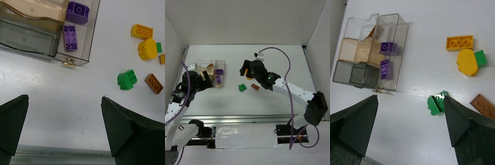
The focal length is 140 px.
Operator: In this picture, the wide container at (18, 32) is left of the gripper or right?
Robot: left
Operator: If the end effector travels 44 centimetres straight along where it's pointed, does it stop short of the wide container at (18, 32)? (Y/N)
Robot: N.
